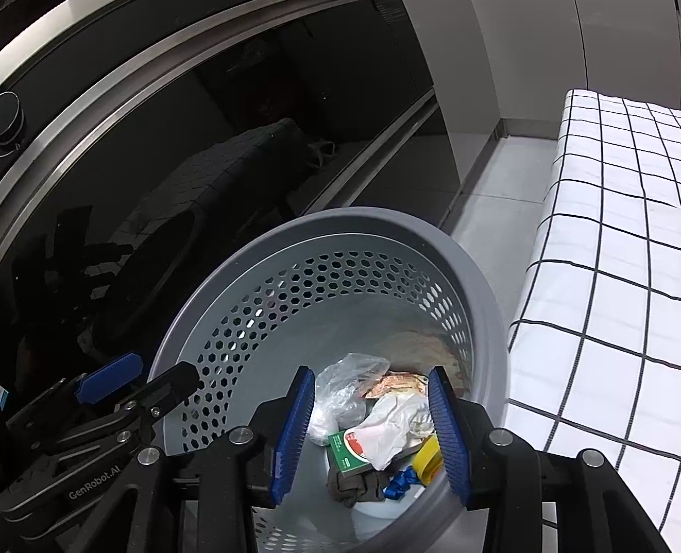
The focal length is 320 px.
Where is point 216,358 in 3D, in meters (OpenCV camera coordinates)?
(-0.121, 0.076, 0.282)

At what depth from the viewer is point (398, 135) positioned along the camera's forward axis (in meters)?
0.548

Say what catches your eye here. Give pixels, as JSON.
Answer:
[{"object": "white checked cloth", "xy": [652, 288]}]

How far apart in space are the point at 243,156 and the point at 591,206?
0.348 meters

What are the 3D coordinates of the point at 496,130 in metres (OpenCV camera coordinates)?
(0.556, -0.557, 0.980)

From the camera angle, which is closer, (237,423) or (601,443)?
(601,443)

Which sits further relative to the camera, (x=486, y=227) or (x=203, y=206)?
(x=486, y=227)

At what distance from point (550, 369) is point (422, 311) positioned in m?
0.142

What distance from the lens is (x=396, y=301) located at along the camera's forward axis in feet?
0.938

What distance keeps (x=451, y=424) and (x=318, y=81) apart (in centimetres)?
44.5

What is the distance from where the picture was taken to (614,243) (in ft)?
0.488

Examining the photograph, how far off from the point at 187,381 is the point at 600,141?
39.7cm

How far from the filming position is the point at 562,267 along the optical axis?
0.157 meters

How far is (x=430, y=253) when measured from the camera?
0.619 feet

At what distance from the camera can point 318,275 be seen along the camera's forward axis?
30.0cm

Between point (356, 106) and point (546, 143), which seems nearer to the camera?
point (356, 106)

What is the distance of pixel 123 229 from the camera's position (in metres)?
0.259

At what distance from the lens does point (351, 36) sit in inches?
15.77
